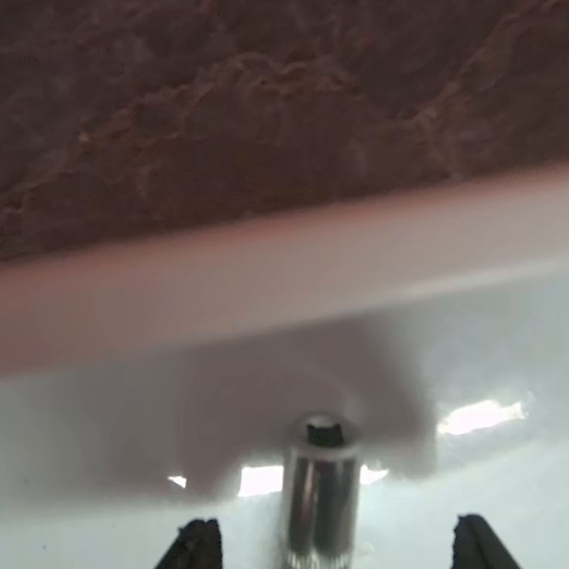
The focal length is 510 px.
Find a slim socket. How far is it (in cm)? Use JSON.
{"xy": [322, 471], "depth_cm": 9.4}
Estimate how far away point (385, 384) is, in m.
0.10
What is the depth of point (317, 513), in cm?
9.5
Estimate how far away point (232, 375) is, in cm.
9.9
